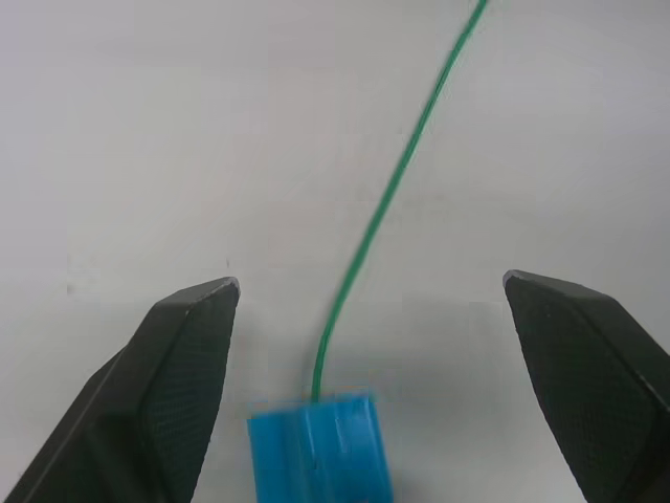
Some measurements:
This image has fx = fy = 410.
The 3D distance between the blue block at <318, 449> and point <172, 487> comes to 3.3 cm.
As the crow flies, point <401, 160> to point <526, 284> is 6.8 cm.
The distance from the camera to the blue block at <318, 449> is 8.8 cm.
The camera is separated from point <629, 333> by 6.5 cm.
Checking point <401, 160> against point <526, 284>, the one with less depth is point <526, 284>.
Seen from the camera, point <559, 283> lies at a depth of 8.4 cm.
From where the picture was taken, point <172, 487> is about 6.4 cm away.
